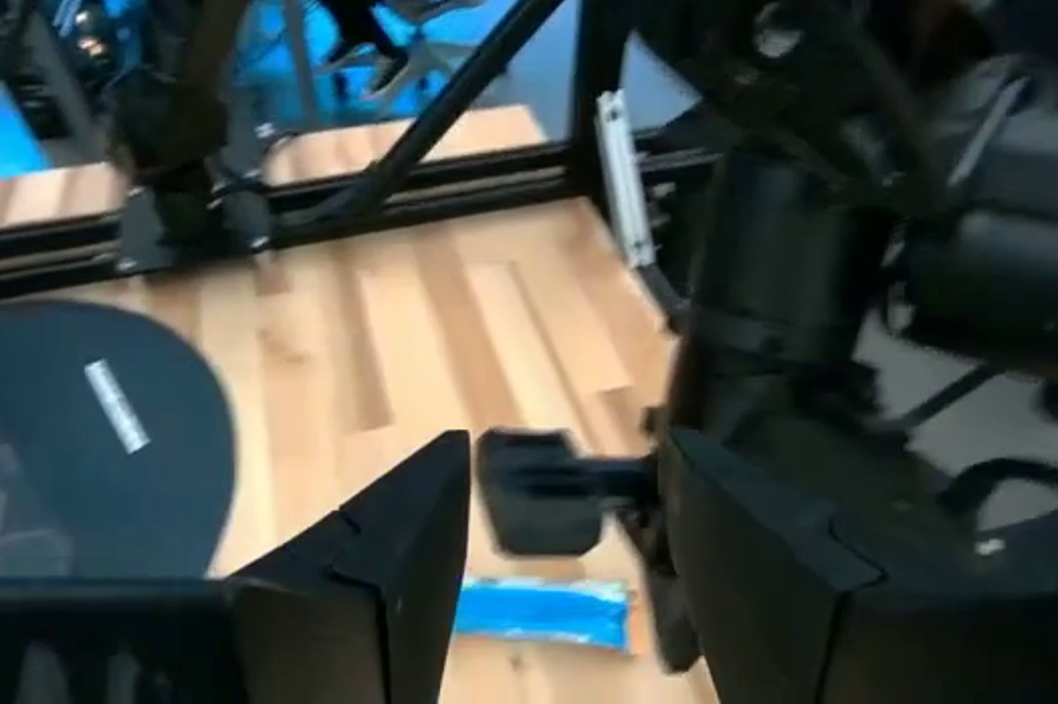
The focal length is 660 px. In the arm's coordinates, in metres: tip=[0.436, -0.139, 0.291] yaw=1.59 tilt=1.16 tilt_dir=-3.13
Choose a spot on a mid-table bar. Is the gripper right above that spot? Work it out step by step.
Mid-table bar: pixel (544, 614)
Spot straight below the gripper: below the picture
Offset right in the picture ≈ 0.013 m
Offset up in the picture ≈ 0.095 m
Picture right, in the arm's axes = (cos(yaw), sin(yaw)) = (cos(1.59), sin(1.59)) = (-0.019, 1.000)
Picture up, in the arm's axes = (-sin(yaw), cos(yaw)) = (-1.000, -0.019)
Move = offset right * picture right + offset up * picture up = 0.013 * (-0.019, 1.000) + 0.095 * (-1.000, -0.019) = (-0.095, 0.011) m
Target = tip + move = (0.436, -0.139) + (-0.095, 0.011) = (0.341, -0.128) m
Length of the move = sqrt((-0.095)^2 + 0.011^2) = 0.096 m
Lined up (within 0.02 m)? 0.096 >= 0.02, so no
